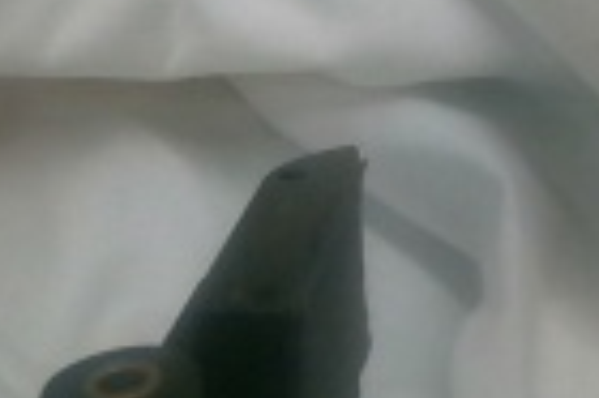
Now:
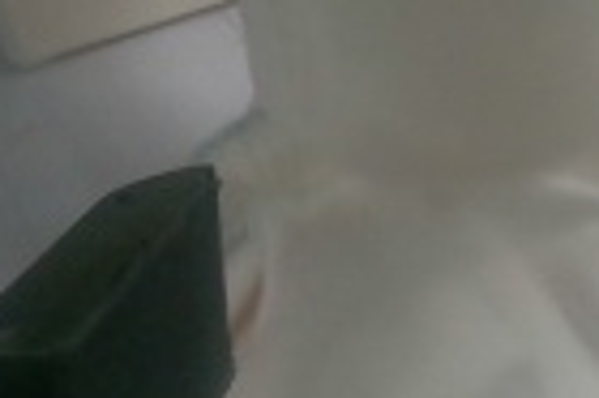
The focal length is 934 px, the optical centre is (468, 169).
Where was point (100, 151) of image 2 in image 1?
out of view
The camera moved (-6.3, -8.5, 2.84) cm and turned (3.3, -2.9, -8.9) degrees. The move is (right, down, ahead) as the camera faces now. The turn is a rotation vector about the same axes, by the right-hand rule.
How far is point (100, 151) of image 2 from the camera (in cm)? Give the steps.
Match in image 1: out of view, so can't triangulate
Estimated depth ≈ 29.1 cm
